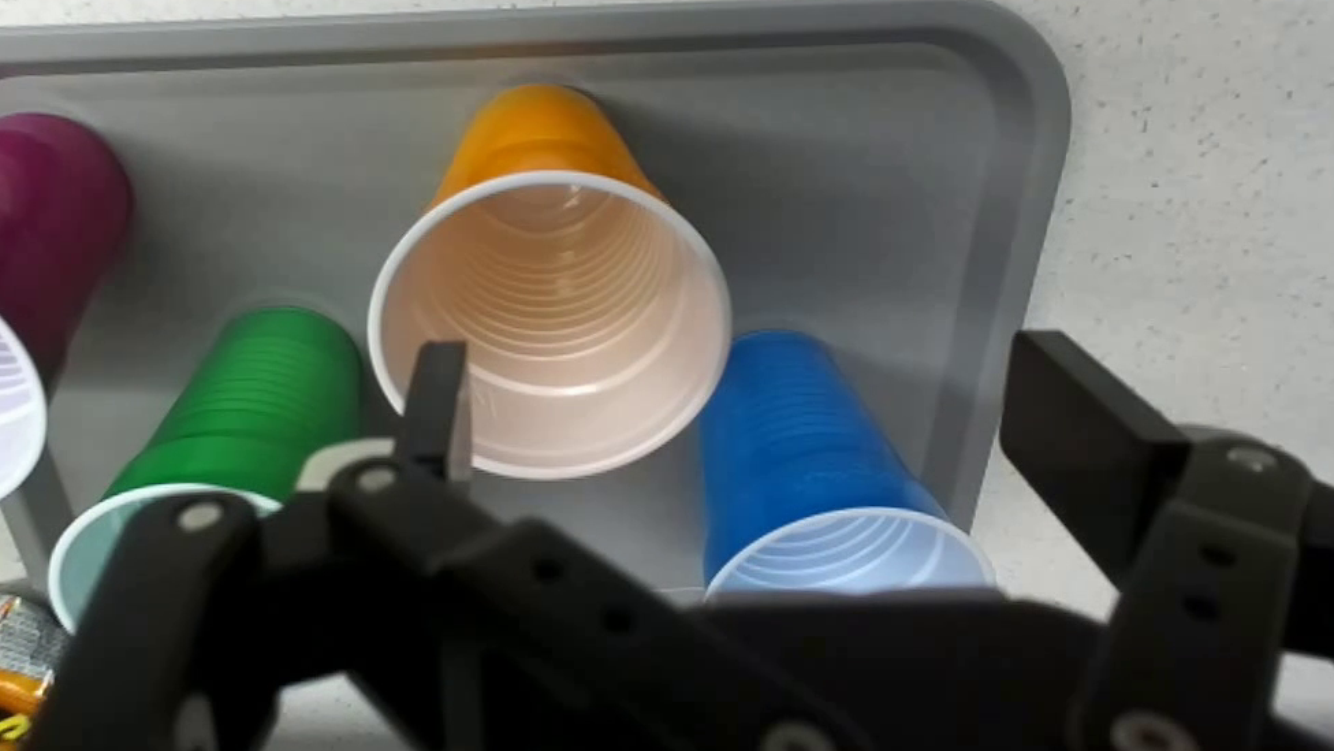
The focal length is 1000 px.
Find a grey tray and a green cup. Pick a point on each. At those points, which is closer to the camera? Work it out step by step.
Grey tray: at (842, 126), depth ≈ 35.8 cm
Green cup: at (264, 406), depth ≈ 32.3 cm
Depths: 32.3 < 35.8
Answer: green cup
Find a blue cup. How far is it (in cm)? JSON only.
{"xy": [823, 516], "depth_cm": 29.1}
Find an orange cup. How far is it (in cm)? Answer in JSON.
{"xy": [550, 266], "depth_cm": 35.4}
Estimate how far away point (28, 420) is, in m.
0.27
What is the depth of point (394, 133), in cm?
35.3
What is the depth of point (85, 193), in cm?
32.6
